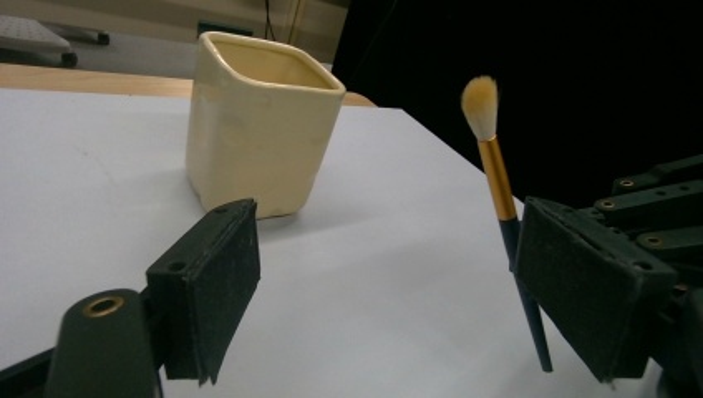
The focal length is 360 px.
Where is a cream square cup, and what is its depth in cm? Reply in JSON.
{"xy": [267, 95], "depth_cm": 20.1}
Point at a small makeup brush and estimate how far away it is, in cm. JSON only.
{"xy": [479, 97], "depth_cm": 11.8}
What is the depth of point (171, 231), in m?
0.237
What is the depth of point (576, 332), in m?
0.078
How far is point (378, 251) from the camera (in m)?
0.292
